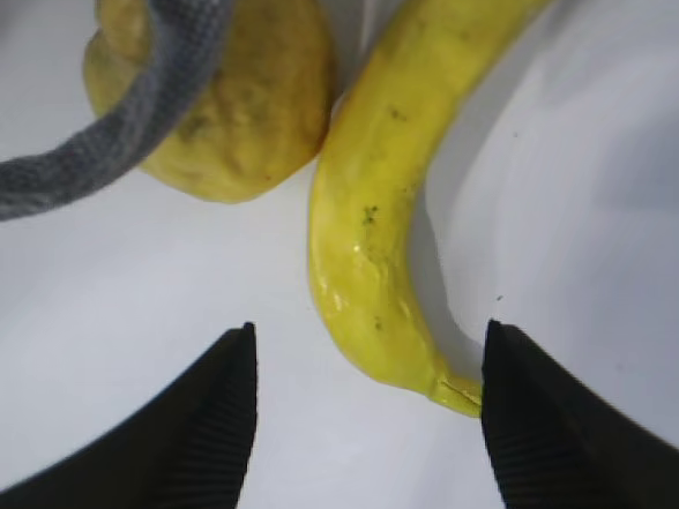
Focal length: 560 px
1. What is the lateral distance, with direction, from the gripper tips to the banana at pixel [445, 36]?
Right: 22 millimetres.
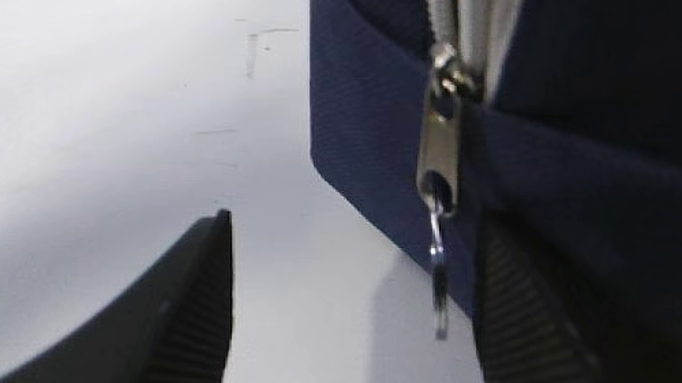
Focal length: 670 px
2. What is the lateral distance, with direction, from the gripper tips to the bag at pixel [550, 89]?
Right: 28 millimetres.
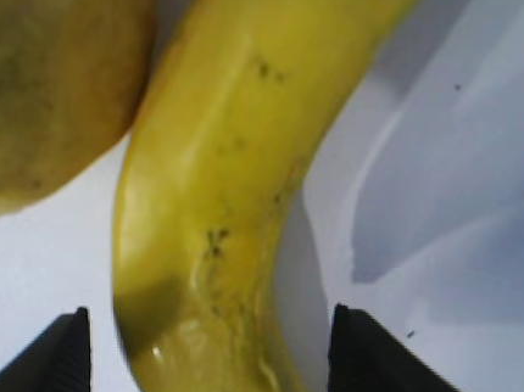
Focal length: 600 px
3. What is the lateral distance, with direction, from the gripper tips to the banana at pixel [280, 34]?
Right: 11 millimetres.
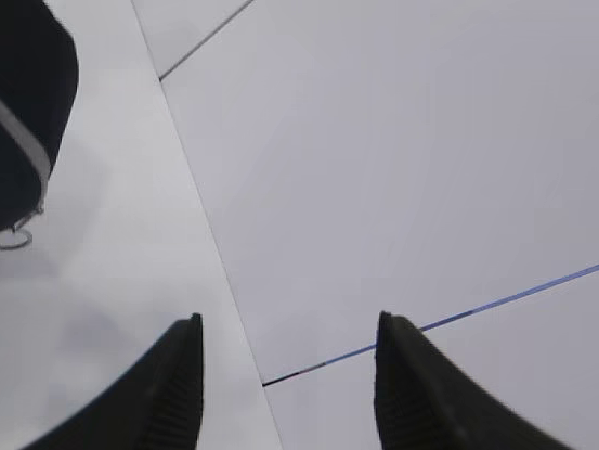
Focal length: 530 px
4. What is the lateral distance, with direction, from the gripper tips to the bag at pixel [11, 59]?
Left: 118 millimetres.
